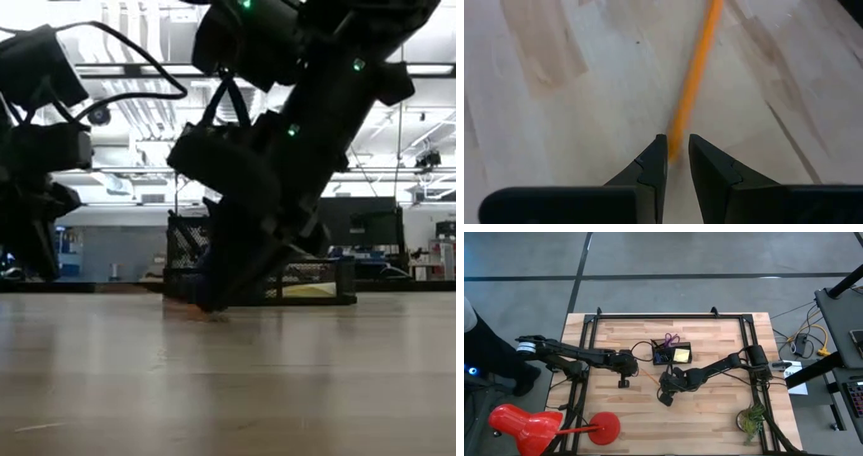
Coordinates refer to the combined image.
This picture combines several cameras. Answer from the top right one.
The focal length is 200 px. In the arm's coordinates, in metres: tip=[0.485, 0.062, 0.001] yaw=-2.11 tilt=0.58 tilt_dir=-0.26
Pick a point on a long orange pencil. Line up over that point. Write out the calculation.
Long orange pencil: pixel (696, 69)
Where the gripper would land: (683, 147)
Gap right in the picture ≈ 0.009 m
Gap up in the picture ≈ 0.046 m
Picture right, in the arm's axes = (cos(yaw), sin(yaw)) = (cos(-2.11), sin(-2.11)) = (-0.513, -0.858)
Picture up, in the arm's axes = (-sin(yaw), cos(yaw)) = (0.858, -0.513)
Move = gap right * picture right + gap up * picture up = 0.009 * (-0.513, -0.858) + 0.046 * (0.858, -0.513) = (0.035, -0.031) m
New position = tip + move = (0.485, 0.062) + (0.035, -0.031) = (0.520, 0.031) m
Length of the move = sqrt(0.035^2 + (-0.031)^2) = 0.047 m
Lined up to begin with (within 0.02 m)? 0.047 >= 0.02, so no
